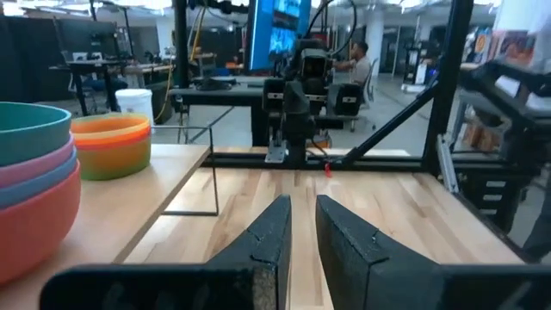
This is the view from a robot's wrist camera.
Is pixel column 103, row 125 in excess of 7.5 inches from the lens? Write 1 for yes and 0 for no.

1

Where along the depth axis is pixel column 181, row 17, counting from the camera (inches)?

Roughly 43.6 inches from the viewpoint.

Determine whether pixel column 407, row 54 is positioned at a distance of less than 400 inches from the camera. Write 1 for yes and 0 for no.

1

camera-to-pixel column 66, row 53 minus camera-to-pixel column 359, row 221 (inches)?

The gap is 154.3 inches.

